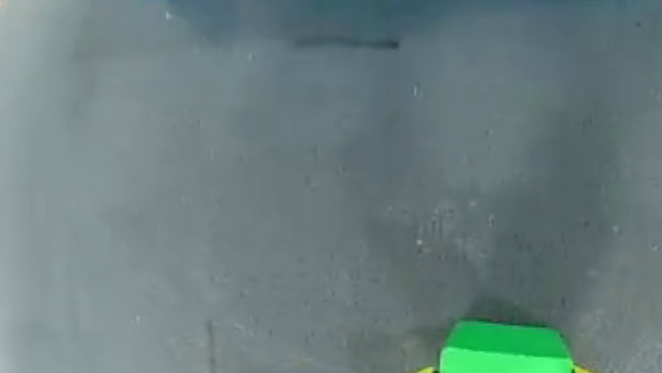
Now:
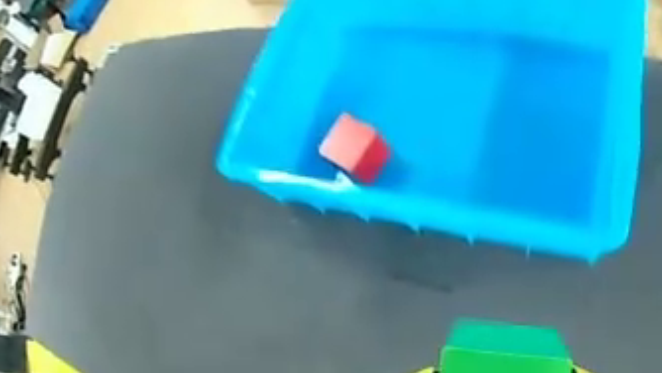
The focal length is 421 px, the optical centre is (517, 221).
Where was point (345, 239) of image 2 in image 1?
[223, 10]
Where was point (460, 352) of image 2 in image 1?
moved
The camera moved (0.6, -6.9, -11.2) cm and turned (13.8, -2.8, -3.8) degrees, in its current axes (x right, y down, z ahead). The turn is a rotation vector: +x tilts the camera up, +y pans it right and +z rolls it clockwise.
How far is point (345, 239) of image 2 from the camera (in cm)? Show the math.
Same point in image 1: (223, 10)
Lens distortion: too large to triangulate
Depth by eye: about 25.2 cm
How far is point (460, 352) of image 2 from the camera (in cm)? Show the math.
Same point in image 1: it moved, so can't triangulate
Depth by eye: about 9.9 cm
